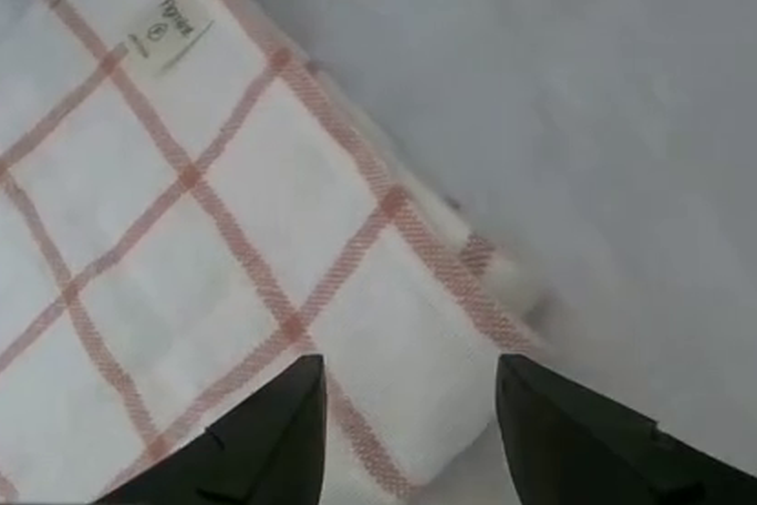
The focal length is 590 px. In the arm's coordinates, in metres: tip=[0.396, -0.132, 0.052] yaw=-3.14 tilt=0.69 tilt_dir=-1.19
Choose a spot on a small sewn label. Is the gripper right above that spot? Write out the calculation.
Small sewn label: at (176, 30)
Spot straight below the gripper: (455, 414)
Gap right in the picture ≈ -0.089 m
Gap up in the picture ≈ 0.132 m
Picture right, in the arm's axes = (cos(yaw), sin(yaw)) = (cos(-3.14), sin(-3.14)) = (-1.000, -0.002)
Picture up, in the arm's axes = (-sin(yaw), cos(yaw)) = (0.002, -1.000)
Move = gap right × picture right + gap up × picture up = -0.089 × (-1.000, -0.002) + 0.132 × (0.002, -1.000) = (0.089, -0.132) m
Goal = tip + move = (0.396, -0.132) + (0.089, -0.132) = (0.485, -0.264) m
Distance to move = √(0.089² + (-0.132)²) = 0.159 m
Lined up (within 0.02 m)? 0.159 ≥ 0.02, so no
